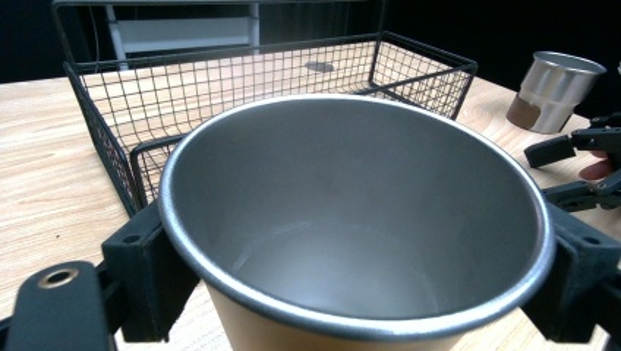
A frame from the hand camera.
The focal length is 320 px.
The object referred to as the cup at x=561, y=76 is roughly 0.110 metres long.
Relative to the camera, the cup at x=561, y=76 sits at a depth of 0.372 metres.
